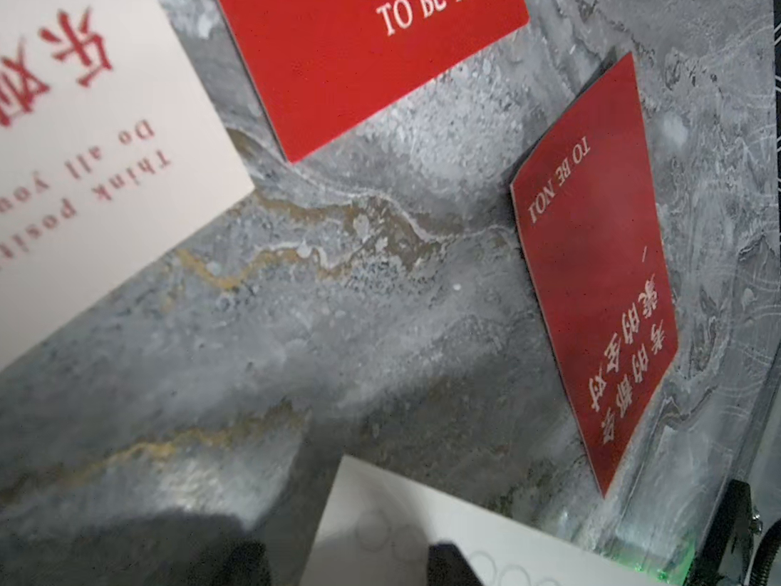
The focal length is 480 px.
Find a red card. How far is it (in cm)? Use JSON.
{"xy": [585, 186], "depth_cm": 16.6}
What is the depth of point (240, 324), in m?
0.089
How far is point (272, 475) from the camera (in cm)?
9.6
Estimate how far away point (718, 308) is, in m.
0.276
